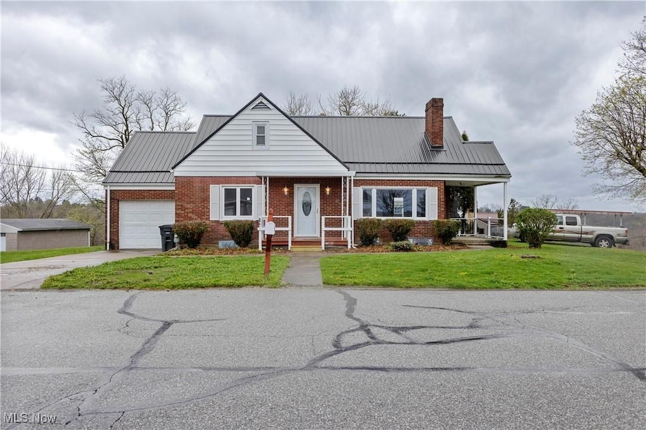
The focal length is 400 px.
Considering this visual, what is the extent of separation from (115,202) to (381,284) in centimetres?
1511

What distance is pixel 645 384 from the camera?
3742 millimetres

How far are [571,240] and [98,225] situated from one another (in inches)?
1592

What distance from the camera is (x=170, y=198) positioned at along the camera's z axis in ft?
61.4

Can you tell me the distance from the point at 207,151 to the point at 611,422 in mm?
16353

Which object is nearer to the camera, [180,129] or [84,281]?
[84,281]

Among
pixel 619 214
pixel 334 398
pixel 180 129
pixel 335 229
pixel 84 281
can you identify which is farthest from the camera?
pixel 180 129

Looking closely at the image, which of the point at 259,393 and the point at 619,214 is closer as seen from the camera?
the point at 259,393

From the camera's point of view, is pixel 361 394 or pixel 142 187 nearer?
pixel 361 394

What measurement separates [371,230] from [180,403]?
13370 mm

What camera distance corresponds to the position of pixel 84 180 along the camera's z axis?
110 ft

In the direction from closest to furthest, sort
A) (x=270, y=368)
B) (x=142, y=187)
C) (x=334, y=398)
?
(x=334, y=398)
(x=270, y=368)
(x=142, y=187)

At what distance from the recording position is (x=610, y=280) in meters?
9.23

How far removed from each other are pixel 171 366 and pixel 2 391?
55.5 inches

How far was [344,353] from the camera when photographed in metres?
4.49

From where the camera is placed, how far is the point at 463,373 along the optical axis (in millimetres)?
3939

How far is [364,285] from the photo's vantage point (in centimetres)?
863

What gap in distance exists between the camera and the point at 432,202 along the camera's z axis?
699 inches

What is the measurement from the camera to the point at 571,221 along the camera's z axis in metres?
21.3

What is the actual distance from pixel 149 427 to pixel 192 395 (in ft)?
1.73

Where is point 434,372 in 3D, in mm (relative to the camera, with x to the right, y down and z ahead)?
(1117, 1576, 3957)

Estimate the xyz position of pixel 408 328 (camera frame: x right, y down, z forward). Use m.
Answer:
(1.18, 1.57, 5.46)

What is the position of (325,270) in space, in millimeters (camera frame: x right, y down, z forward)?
(75, 1451, 10430)
